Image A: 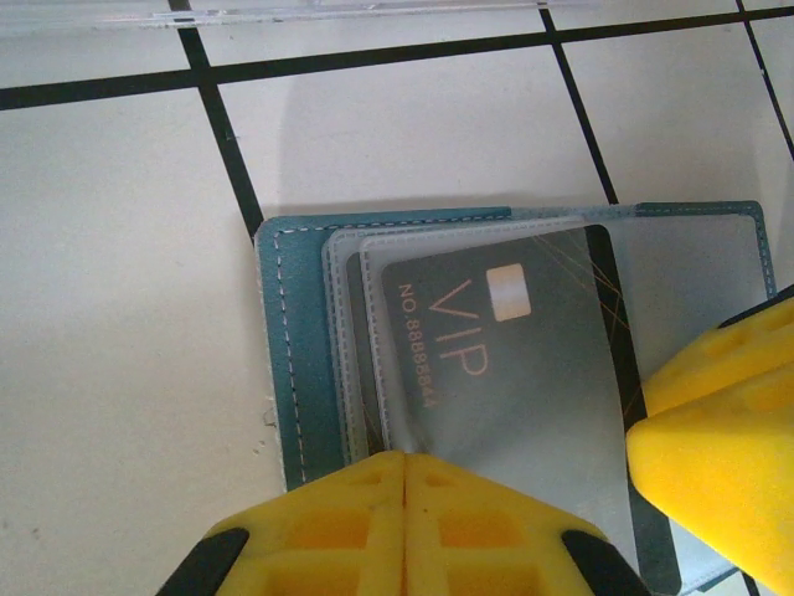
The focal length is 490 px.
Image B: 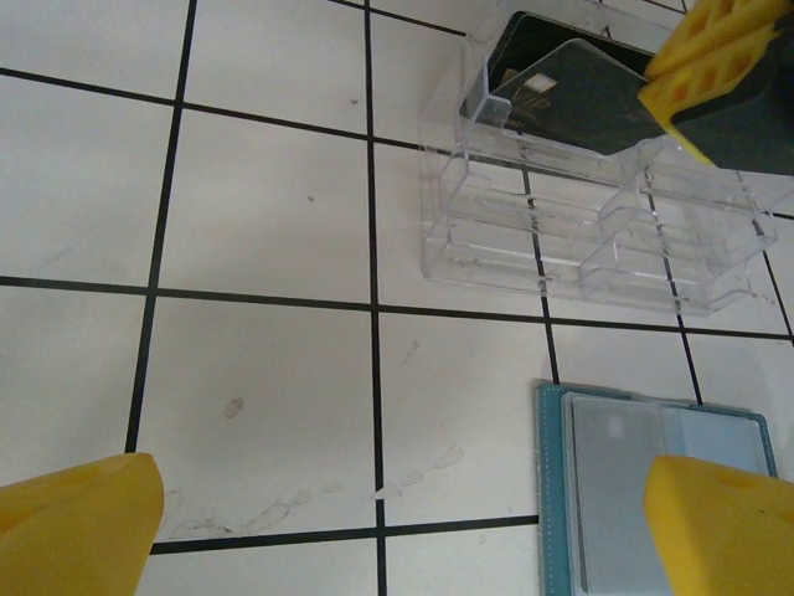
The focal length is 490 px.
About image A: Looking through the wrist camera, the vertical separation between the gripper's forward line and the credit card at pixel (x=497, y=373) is 1.6 centimeters up.
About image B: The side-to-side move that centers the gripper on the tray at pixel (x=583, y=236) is 11.3 centimeters to the right.
